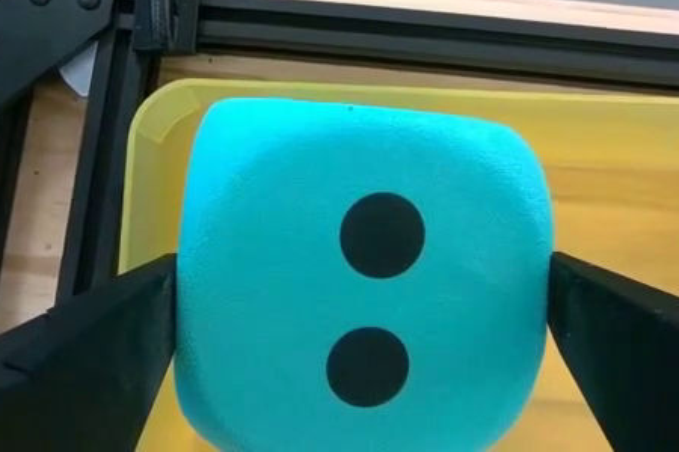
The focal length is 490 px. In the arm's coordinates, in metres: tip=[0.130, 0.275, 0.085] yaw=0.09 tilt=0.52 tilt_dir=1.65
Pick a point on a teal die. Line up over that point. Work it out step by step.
Teal die: at (361, 293)
Spot straight below the gripper: (366, 270)
Error right in the picture ≈ -0.002 m
Error up in the picture ≈ -0.005 m
Picture right, in the arm's axes = (cos(yaw), sin(yaw)) = (cos(0.09), sin(0.09)) = (0.996, 0.090)
Picture up, in the arm's axes = (-sin(yaw), cos(yaw)) = (-0.090, 0.996)
Move = error right × picture right + error up × picture up = -0.002 × (0.996, 0.090) + (-0.005) × (-0.090, 0.996) = (-0.002, -0.005) m
New position = tip + move = (0.130, 0.275) + (-0.002, -0.005) = (0.128, 0.270) m
Distance to move = √((-0.002)² + (-0.005)²) = 0.005 m
Already lined up (within 0.02 m)? 0.005 < 0.02, so yes
